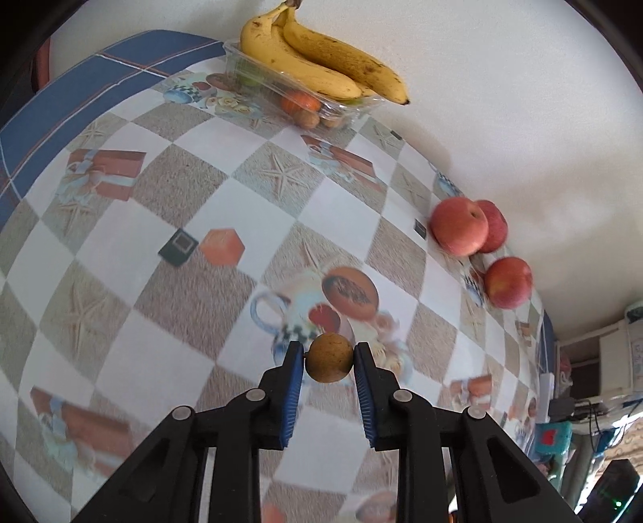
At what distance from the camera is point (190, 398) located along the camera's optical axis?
128mm

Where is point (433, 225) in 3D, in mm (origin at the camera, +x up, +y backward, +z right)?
(70, -277, 131)

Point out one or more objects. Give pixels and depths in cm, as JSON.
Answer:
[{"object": "small brown fruit", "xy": [328, 357], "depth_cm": 11.3}, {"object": "patterned table", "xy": [193, 225], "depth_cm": 15.8}]

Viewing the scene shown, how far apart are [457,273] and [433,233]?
0.192ft

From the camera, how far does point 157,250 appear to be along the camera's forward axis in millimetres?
141

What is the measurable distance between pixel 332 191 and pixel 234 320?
0.147m

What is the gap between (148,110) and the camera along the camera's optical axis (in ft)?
0.519

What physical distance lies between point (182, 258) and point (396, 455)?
0.238 metres

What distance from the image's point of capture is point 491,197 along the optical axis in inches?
13.74

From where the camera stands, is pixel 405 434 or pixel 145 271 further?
pixel 145 271

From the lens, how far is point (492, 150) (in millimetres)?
285

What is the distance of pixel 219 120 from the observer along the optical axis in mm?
193

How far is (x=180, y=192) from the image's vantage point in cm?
15.8

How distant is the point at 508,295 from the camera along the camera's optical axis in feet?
0.910

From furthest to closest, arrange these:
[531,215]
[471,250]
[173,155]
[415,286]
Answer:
[531,215], [471,250], [415,286], [173,155]

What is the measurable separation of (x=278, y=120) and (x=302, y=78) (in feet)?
0.188

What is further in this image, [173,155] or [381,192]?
[381,192]

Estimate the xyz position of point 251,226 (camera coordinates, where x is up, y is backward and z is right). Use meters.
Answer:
(0.043, -0.178, -0.056)
